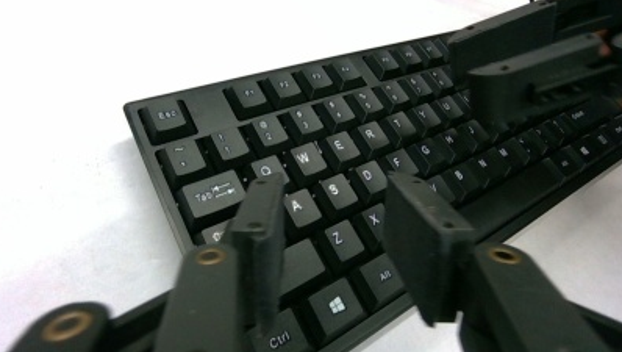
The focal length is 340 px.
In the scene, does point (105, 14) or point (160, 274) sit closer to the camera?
point (160, 274)

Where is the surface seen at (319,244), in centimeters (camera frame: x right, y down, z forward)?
(0.3, 2.8, 13.6)

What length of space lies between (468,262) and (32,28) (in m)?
0.222

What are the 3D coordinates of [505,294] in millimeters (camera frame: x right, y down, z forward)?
(32, 20, 56)

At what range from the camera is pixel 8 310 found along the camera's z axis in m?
0.113

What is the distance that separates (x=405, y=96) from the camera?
185 millimetres

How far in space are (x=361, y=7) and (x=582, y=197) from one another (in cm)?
19.9

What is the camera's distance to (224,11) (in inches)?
8.45

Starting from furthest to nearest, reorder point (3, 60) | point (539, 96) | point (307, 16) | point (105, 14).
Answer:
point (307, 16)
point (105, 14)
point (3, 60)
point (539, 96)

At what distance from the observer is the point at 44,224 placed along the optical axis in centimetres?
12.9

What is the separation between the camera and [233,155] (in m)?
0.140

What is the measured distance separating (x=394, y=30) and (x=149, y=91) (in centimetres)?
17.9

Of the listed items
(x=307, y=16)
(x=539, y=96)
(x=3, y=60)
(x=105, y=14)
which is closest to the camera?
(x=539, y=96)

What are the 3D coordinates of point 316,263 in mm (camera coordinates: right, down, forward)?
(2, 33, 129)

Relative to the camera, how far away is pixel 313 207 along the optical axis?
0.139m

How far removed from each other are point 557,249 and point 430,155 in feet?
0.310

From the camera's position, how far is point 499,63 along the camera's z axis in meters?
0.124

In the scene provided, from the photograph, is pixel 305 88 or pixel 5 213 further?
pixel 305 88

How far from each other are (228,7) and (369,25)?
0.100m

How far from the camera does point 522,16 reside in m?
0.133

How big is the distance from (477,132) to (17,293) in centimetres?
21.6

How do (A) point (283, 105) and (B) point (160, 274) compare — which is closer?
(B) point (160, 274)

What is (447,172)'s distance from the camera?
6.61 inches
